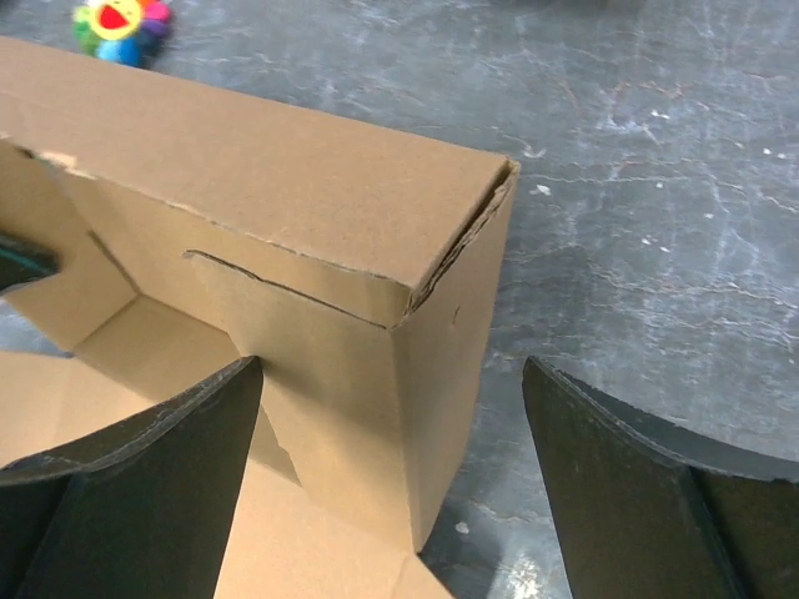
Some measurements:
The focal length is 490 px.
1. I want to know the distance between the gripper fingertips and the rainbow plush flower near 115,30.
Approximately 374 mm.
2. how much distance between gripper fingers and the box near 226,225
I'd put it at 66 mm.
